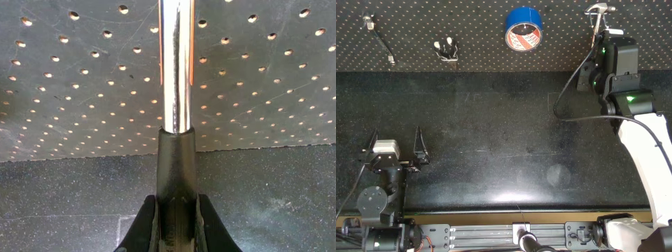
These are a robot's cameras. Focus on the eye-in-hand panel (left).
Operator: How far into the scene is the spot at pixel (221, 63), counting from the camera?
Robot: 14.4cm
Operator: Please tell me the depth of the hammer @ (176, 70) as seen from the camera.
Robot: 7.5cm
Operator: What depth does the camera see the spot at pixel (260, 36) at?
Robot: 12.6cm
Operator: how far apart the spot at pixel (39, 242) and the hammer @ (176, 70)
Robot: 28.1cm
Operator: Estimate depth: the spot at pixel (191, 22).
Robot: 7.3cm
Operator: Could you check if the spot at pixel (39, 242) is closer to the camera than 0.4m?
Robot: yes
